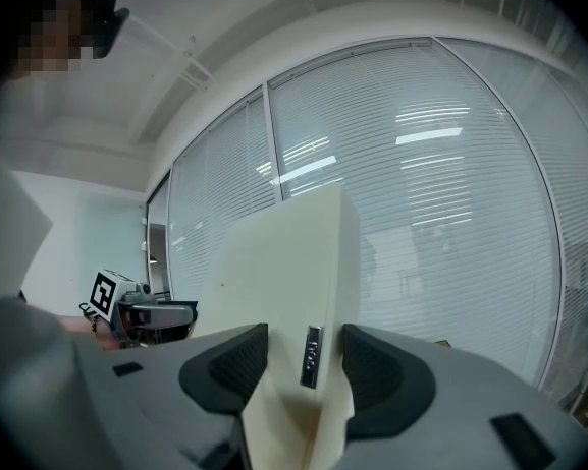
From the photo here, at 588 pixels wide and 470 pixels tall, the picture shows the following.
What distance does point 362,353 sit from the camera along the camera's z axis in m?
0.068

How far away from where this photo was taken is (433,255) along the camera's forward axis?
346 millimetres

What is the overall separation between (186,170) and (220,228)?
735 mm

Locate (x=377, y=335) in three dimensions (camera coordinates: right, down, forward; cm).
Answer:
(4.7, 5.7, 7.0)

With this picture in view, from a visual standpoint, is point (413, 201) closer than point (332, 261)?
No

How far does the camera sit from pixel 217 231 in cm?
77.5

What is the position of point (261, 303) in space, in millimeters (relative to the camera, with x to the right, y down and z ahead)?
(-27, 56, 117)

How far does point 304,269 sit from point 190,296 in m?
1.096

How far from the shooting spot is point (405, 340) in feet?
0.192

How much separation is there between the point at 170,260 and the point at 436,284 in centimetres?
157.1

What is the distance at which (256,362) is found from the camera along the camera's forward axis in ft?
0.270

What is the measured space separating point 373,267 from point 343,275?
0.386m

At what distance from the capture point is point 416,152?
392 millimetres

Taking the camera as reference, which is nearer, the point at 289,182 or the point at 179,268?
the point at 289,182

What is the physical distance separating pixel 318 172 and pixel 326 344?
1.832 feet

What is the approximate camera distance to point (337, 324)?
0.301 feet

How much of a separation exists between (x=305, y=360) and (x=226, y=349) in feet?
0.178

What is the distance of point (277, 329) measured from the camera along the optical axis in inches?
4.02

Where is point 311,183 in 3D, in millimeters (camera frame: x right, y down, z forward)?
(63, -192, 556)

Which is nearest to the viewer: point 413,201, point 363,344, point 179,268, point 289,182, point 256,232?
point 363,344

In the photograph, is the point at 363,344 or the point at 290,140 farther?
the point at 290,140

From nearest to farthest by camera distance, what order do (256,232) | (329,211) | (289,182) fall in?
(329,211) < (256,232) < (289,182)

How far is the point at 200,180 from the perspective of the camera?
0.927 m
